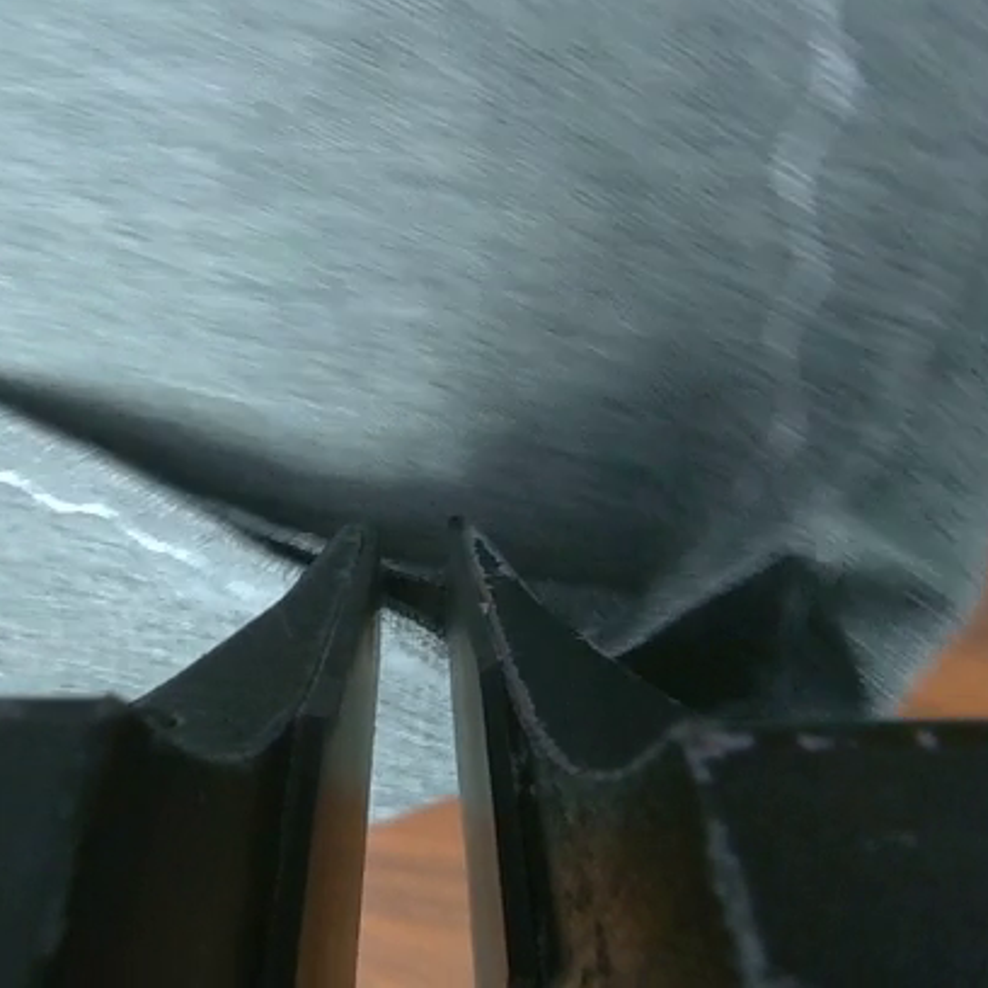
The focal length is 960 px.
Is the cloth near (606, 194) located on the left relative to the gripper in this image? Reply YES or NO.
NO.
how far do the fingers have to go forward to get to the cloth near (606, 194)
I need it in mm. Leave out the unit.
16
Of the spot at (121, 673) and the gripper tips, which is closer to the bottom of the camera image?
The spot at (121, 673).
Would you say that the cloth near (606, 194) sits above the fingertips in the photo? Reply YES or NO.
YES.
